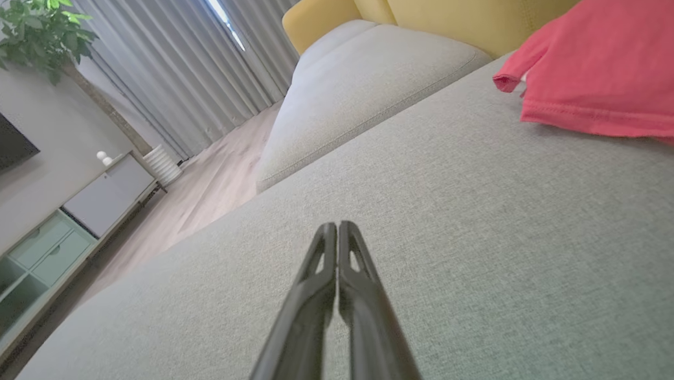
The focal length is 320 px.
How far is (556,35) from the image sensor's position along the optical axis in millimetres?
238

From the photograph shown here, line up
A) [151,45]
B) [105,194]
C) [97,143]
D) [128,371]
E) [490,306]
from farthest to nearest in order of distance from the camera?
[151,45] > [97,143] > [105,194] > [128,371] > [490,306]

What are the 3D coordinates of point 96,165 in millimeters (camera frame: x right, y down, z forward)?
(-2170, -226, 2832)

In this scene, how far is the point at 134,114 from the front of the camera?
371.7cm

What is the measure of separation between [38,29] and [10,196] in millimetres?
1379

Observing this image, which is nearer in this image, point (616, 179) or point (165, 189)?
point (616, 179)

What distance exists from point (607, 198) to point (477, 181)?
7.9cm

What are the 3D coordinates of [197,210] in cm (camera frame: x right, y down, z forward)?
(-89.4, 13.1, 202.2)

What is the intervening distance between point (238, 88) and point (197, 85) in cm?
46.6

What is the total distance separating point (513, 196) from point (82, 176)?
3.35 meters

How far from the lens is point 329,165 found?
1.357ft

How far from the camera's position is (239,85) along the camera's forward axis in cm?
364.9

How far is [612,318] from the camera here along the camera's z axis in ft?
0.45

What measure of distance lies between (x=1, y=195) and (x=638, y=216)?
3.05 metres

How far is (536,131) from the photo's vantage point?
0.25 meters

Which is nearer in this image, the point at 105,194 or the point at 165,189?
the point at 105,194

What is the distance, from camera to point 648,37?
0.627 feet

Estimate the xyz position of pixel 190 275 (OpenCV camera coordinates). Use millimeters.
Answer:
(-170, 100, 364)

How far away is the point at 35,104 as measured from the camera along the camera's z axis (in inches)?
101.69

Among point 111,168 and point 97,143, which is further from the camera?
point 97,143

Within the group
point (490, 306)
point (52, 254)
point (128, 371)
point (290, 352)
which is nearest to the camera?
point (290, 352)

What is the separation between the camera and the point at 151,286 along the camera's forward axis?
1.346 feet

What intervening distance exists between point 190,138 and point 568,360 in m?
4.27
